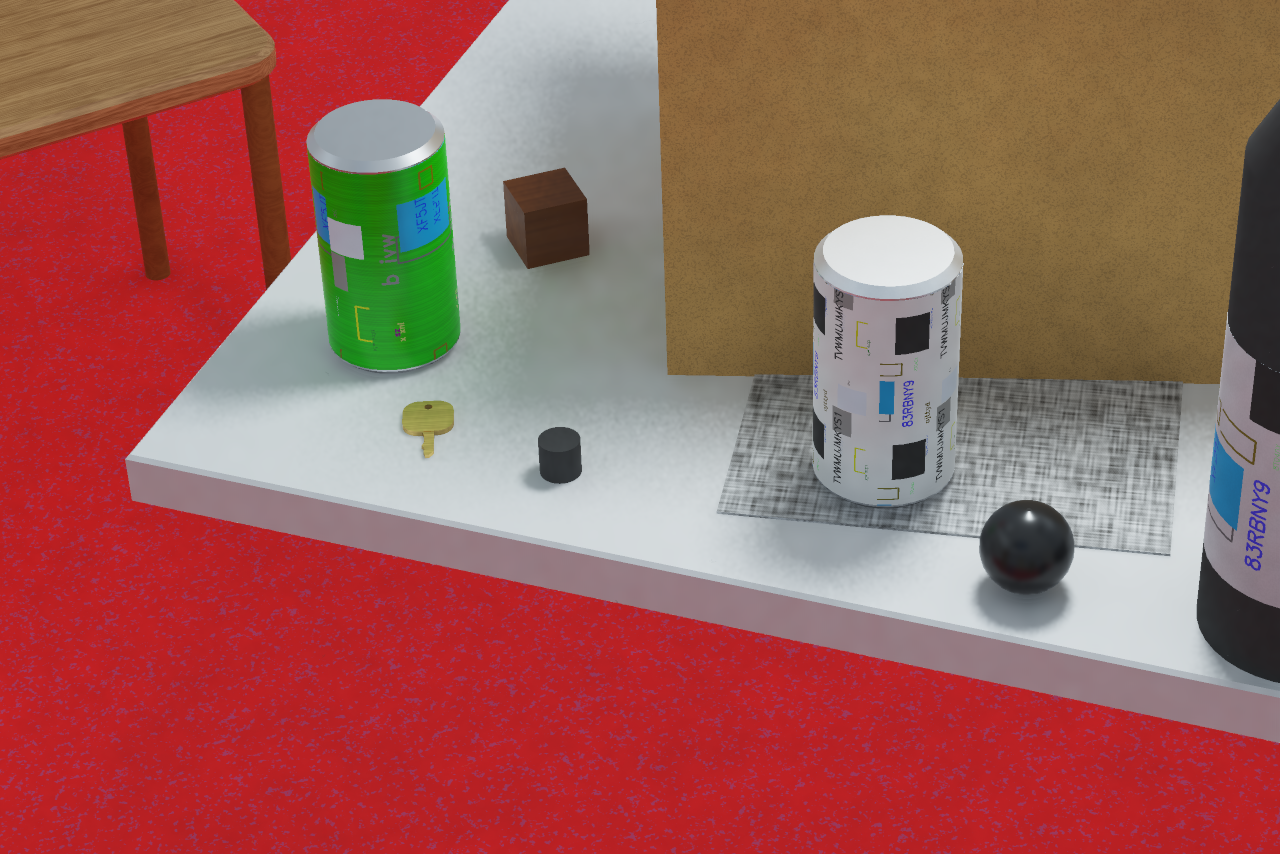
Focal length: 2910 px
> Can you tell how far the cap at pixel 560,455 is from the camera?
1.35 metres.
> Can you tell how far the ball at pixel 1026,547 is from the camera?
1.26 metres.
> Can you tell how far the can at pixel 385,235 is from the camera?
1.38 metres.
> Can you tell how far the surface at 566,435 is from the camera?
1.36 metres.
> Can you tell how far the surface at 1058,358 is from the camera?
1.40 metres.
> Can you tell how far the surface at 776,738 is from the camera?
2.61 metres.
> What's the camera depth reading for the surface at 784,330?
1.41 metres.
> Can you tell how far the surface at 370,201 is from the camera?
1.37 metres.
